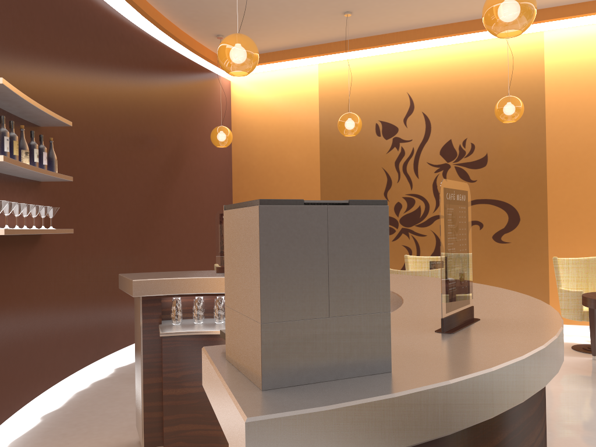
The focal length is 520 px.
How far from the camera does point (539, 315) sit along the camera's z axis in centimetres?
161

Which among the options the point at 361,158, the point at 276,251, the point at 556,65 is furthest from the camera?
the point at 361,158

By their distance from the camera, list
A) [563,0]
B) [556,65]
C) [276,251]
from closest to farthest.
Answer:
[276,251] → [563,0] → [556,65]

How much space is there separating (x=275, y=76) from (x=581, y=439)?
6.43m

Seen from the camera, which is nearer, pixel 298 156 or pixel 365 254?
pixel 365 254

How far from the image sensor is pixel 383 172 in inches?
293

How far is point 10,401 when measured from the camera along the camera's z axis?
11.9 feet

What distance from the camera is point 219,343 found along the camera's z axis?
2.90 meters

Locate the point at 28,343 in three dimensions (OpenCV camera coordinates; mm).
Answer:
(-2042, 912, 3915)

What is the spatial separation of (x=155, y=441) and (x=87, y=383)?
6.39ft

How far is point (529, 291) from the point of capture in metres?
6.72

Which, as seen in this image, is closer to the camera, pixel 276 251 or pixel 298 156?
pixel 276 251

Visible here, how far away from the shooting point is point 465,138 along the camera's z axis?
23.0 ft

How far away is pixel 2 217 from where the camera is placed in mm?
3539

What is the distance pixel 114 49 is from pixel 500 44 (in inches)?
192

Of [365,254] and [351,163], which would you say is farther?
[351,163]

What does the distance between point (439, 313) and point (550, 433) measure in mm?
2380

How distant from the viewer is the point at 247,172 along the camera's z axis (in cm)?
830

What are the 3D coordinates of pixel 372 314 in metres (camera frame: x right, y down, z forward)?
(0.14, 0.18, 1.00)

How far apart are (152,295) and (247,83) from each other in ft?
19.3

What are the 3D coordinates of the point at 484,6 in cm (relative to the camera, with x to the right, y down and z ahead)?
(109, -127, 302)

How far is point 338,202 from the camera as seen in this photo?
98cm

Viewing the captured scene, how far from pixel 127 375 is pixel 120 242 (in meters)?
1.46
